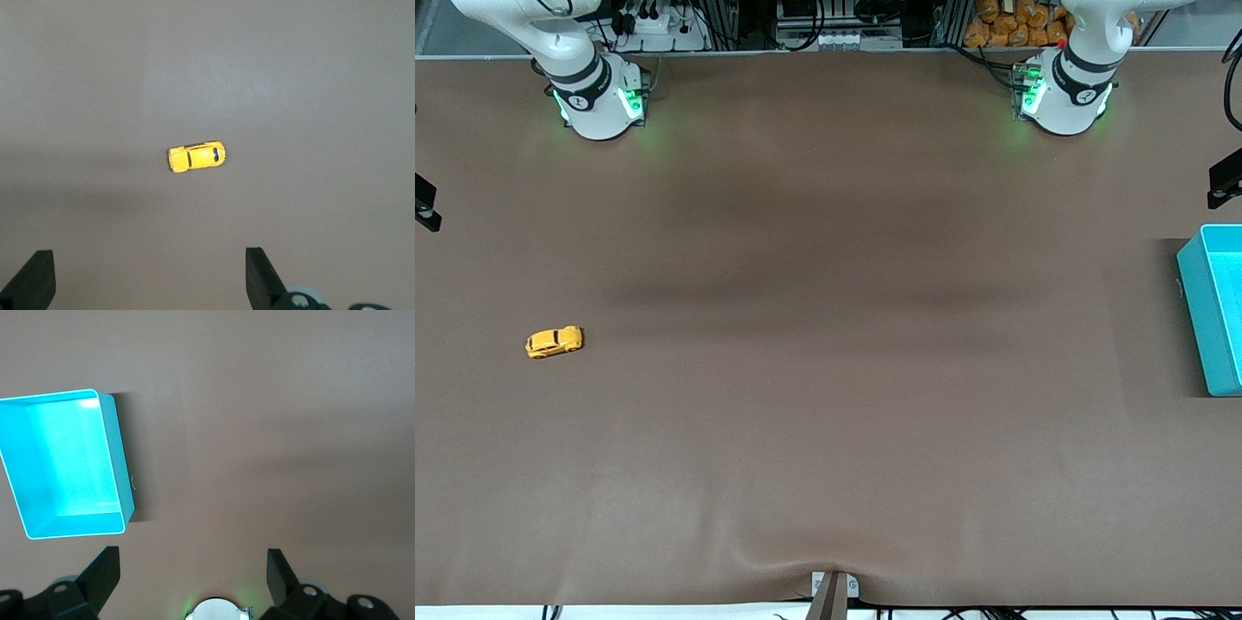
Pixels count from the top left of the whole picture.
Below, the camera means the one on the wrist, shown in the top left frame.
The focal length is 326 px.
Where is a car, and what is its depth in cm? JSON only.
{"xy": [196, 157], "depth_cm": 59.8}
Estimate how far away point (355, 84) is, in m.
0.621
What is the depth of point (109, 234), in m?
0.642
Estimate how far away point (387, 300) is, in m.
0.644
